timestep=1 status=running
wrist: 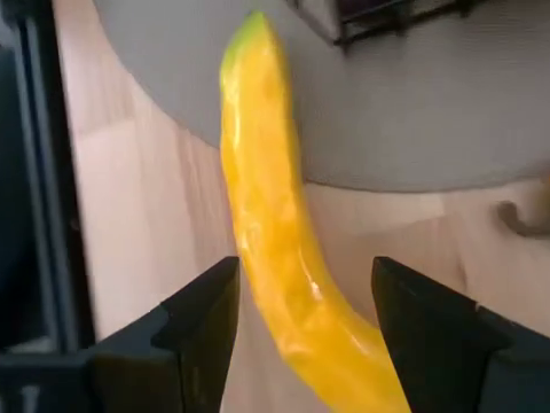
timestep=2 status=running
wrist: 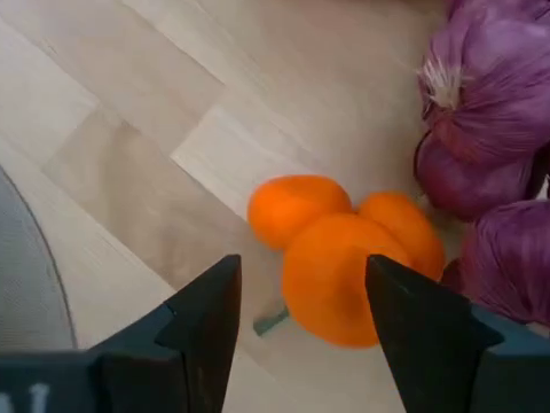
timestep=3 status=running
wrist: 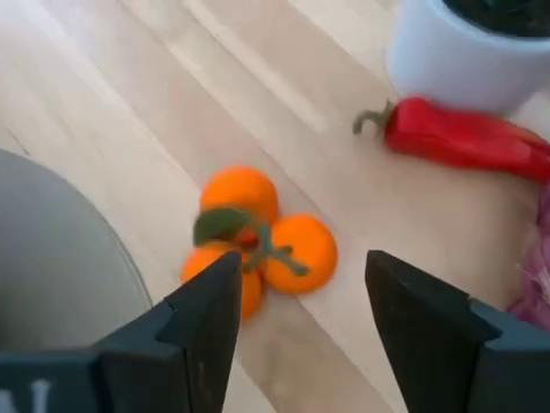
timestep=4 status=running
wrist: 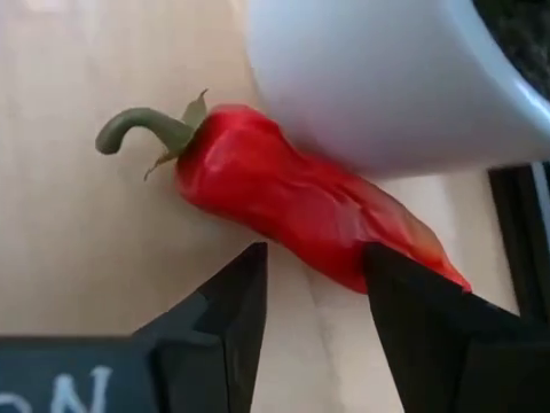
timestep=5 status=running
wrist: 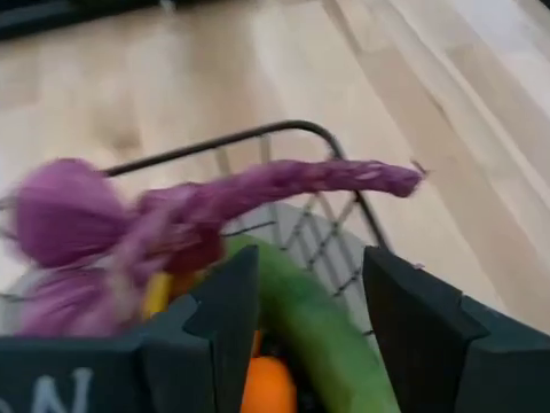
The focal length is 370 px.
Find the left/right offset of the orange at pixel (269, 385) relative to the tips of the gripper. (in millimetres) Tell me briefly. 14 millimeters left, roughly.
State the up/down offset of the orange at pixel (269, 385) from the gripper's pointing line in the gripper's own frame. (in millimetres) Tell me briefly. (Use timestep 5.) About 79 millimeters down.
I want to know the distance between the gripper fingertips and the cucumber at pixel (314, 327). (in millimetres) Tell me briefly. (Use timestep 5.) About 96 millimeters.
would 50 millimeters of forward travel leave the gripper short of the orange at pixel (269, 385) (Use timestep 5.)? Nope
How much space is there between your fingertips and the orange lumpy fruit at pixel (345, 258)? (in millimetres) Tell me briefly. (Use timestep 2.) Distance is 16 millimeters.
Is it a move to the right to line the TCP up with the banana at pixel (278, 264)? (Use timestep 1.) Nope
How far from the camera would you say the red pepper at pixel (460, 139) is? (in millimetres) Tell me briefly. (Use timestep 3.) About 222 millimeters from the camera.
